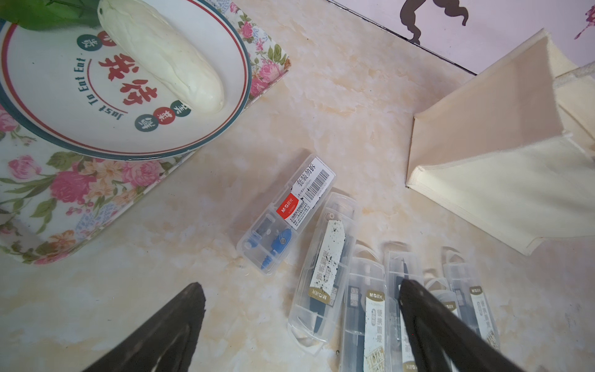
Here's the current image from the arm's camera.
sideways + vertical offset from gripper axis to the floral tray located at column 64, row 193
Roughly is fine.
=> left 186 mm, up 4 mm
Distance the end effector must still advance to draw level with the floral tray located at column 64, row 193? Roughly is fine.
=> about 79 mm
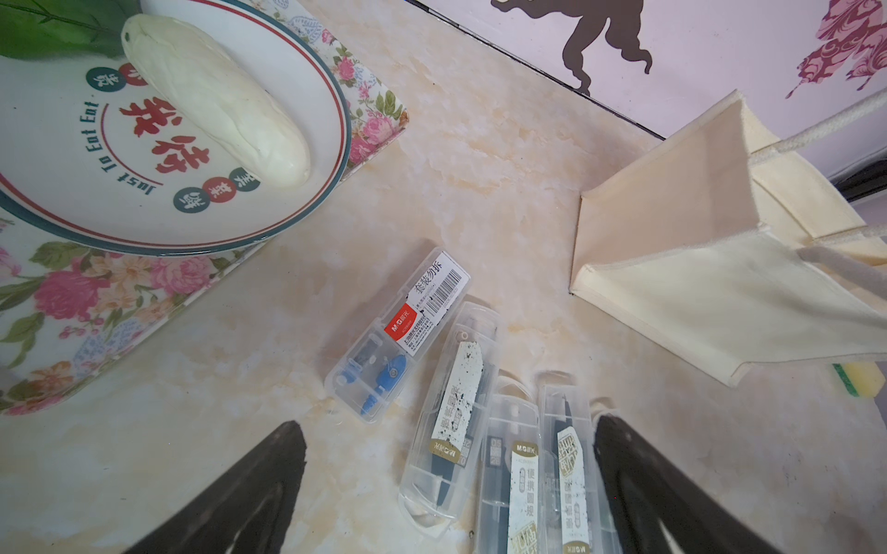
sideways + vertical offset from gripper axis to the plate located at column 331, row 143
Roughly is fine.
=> left 86 mm, up 60 mm
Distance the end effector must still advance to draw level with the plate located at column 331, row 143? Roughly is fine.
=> about 185 mm
